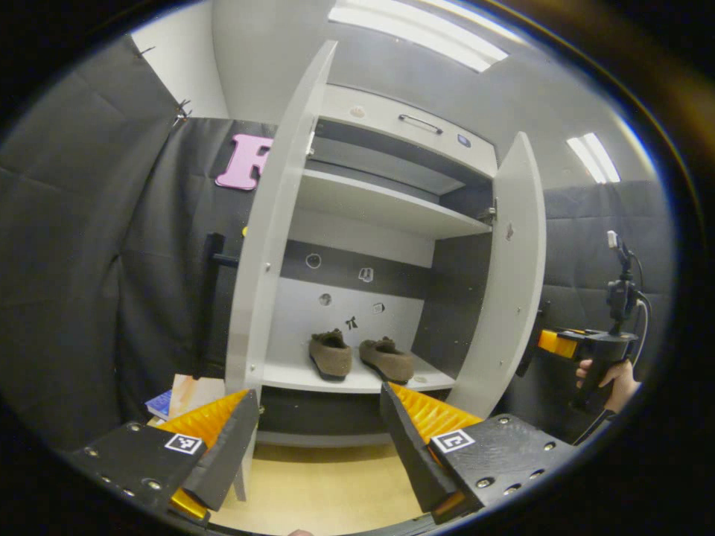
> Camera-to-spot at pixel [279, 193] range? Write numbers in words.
fifteen centimetres
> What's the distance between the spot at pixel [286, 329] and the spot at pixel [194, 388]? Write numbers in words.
forty-three centimetres
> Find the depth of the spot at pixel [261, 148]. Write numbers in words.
ninety-four centimetres
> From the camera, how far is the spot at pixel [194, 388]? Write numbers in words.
fifty-seven centimetres
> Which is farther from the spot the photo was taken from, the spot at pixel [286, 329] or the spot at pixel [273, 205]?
the spot at pixel [286, 329]
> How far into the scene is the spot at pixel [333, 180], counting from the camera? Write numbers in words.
forty-four centimetres
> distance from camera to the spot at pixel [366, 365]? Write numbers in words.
sixty centimetres
